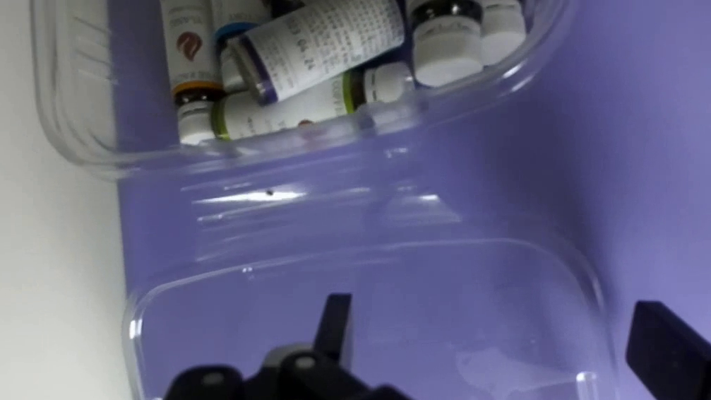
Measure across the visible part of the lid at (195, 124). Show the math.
Actual size ≈ 1.6 cm
Edges: (194, 102), (197, 143)
Size in the image = √((197 - 194)² + (143 - 102)²) = 41 px
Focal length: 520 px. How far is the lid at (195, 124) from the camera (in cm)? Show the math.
Depth = focal length × actual size / size in the image = 520 × 1.6 / 41 = 20.3 cm
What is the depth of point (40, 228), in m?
0.272
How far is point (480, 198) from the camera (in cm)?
19.5
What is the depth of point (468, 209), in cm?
19.6
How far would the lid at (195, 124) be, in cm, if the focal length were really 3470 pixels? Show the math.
Depth = focal length × actual size / size in the image = 3470 × 1.6 / 41 = 135.4 cm
